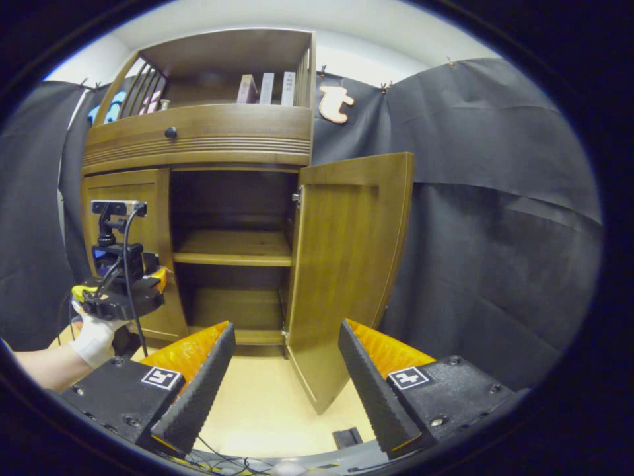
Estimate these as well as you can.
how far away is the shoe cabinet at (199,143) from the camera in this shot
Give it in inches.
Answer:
13.3
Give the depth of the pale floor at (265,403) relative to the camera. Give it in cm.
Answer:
36.7
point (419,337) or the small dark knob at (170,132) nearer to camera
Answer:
small dark knob at (170,132)
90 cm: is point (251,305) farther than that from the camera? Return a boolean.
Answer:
false
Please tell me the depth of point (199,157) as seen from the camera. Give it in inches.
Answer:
13.6
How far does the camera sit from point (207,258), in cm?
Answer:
44.1
